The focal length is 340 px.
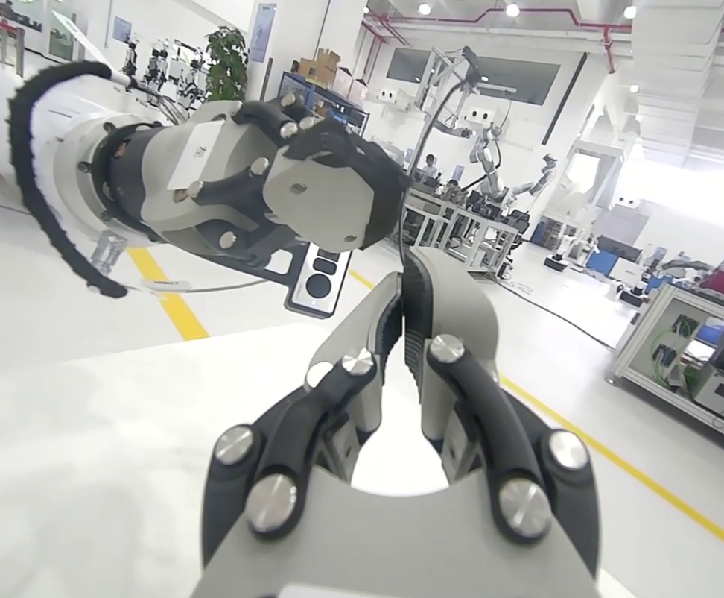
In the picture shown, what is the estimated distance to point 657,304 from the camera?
7.570ft

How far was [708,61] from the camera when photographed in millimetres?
3479

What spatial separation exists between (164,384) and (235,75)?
5.540 m

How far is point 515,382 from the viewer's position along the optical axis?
2069 mm

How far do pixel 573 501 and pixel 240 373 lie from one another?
44.4 cm

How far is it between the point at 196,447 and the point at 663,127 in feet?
25.939

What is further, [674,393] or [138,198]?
[674,393]

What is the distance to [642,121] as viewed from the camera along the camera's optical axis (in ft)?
17.244

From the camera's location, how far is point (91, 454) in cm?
32.0

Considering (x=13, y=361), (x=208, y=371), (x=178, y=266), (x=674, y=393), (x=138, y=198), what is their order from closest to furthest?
(x=138, y=198) → (x=208, y=371) → (x=13, y=361) → (x=178, y=266) → (x=674, y=393)

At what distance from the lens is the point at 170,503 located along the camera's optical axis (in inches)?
12.01

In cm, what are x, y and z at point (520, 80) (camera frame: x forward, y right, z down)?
(564.7, 303.7, -418.1)

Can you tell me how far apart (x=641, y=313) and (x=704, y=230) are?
4505 mm

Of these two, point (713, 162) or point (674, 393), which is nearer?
point (674, 393)

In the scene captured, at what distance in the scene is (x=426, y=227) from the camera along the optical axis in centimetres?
402.2

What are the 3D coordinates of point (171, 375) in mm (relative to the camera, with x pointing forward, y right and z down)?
(421, -214, 84)

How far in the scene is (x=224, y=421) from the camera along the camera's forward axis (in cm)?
38.7

